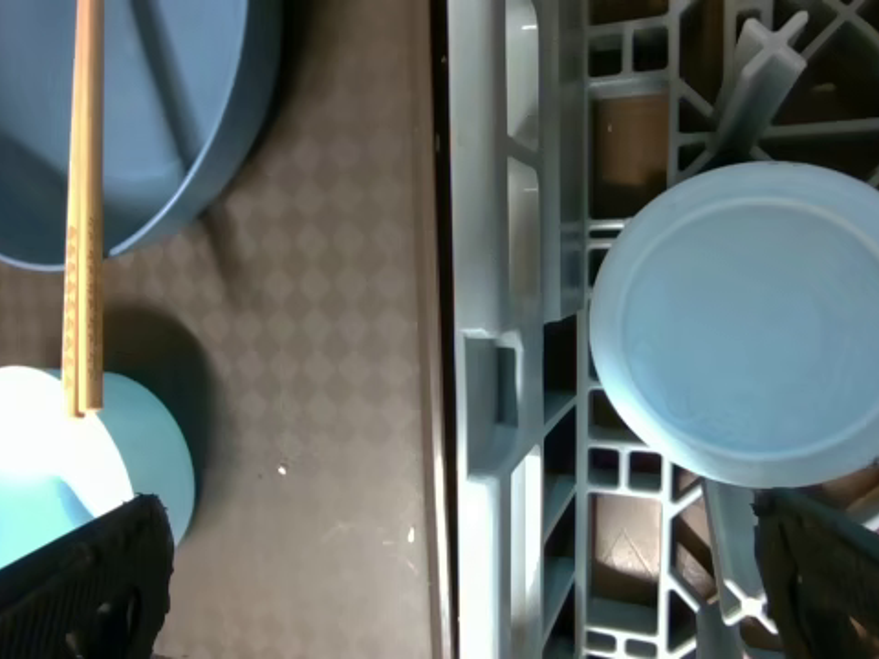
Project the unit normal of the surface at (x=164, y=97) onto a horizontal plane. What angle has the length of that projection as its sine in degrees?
0

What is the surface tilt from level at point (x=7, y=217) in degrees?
64

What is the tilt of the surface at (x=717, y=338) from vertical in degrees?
83

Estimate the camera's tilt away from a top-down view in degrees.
23

